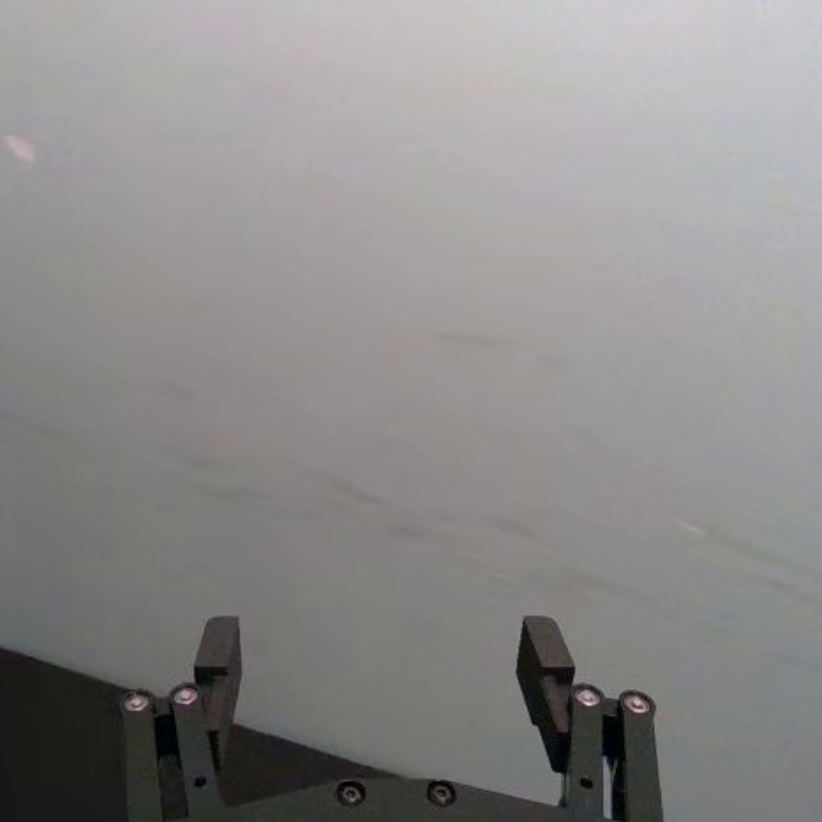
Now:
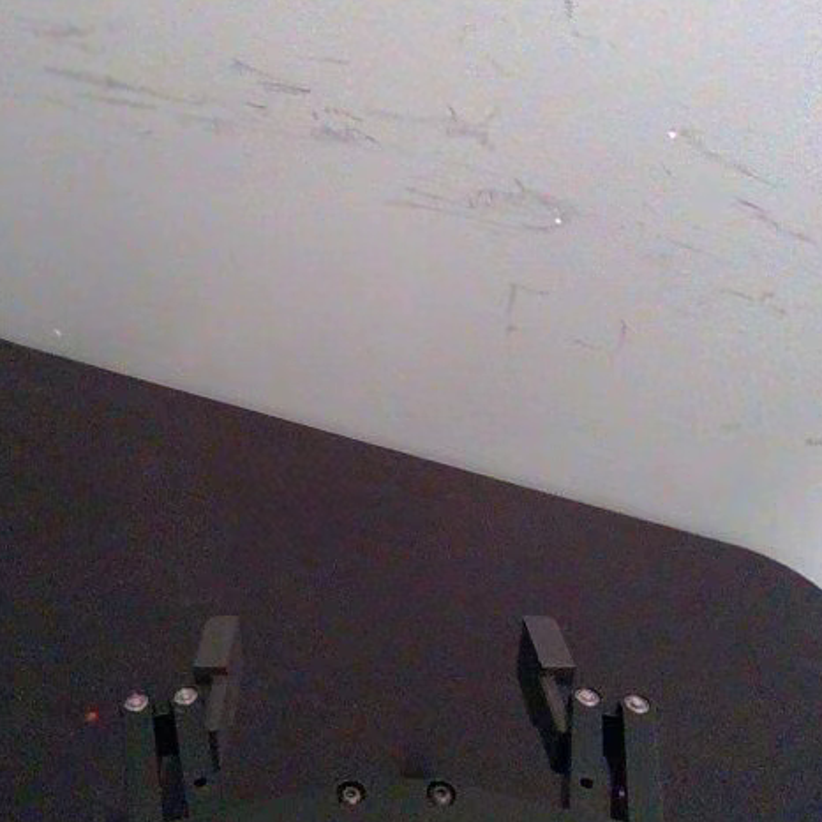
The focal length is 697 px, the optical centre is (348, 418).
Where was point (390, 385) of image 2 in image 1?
[469, 736]
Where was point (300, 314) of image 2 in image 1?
[385, 672]
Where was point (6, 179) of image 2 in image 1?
[145, 561]
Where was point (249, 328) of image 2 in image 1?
[341, 683]
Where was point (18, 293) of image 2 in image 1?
[147, 649]
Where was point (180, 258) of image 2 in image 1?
[282, 624]
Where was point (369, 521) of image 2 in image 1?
out of view
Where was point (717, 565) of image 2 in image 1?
out of view
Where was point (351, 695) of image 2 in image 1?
out of view
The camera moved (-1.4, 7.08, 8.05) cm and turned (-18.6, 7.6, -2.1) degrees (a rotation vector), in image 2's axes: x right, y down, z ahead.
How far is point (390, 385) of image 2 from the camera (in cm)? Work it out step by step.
Match in image 1: (469, 736)
Lens distortion: small
With the camera's turn undone = (469, 736) rotated by (18.6, -7.6, 2.1) degrees = (362, 490)
Shift in y = 490 - 385 = 105 px
Pixels from centre = 490 - 418 = 72 px
Depth = (focal length × move down - pixels from centre × move ahead) / shift = (697 × 7.08 - 72 × 8.05) / 105 = (4934.76 - 579.6) / 105 = 4355.16 / 105 = 41.5 cm
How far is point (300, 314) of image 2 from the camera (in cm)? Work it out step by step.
Match in image 1: (385, 672)
Lens distortion: small
With the camera's turn undone = (385, 672) rotated by (18.6, -7.6, 2.1) degrees = (287, 435)
Shift in y = 435 - 314 = 121 px
Pixels from centre = 435 - 418 = 17 px
Depth = (focal length × move down - pixels from centre × move ahead) / shift = (697 × 7.08 - 17 × 8.05) / 121 = (4934.76 - 136.85) / 121 = 4797.91 / 121 = 39.7 cm
